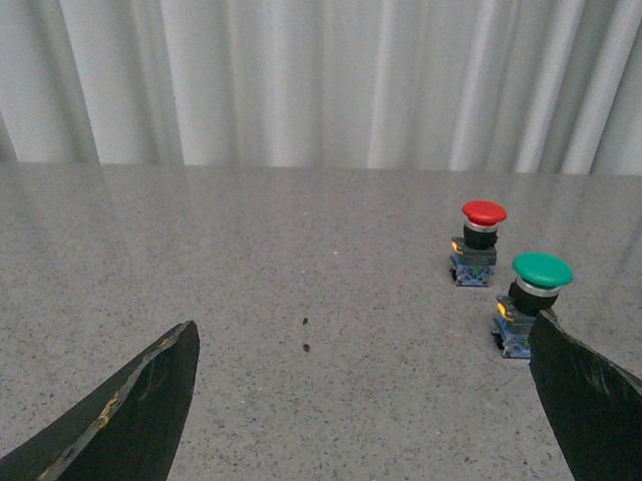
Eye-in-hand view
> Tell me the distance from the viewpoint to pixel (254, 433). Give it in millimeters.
244
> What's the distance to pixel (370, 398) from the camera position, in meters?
0.267
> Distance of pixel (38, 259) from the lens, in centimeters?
42.5
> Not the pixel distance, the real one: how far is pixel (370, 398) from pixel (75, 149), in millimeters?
714
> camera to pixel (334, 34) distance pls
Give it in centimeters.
60.6
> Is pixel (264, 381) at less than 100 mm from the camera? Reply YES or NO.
NO.
